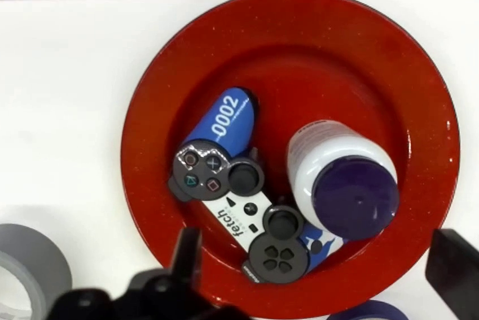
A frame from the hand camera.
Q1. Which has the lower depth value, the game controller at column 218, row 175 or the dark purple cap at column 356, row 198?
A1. The dark purple cap.

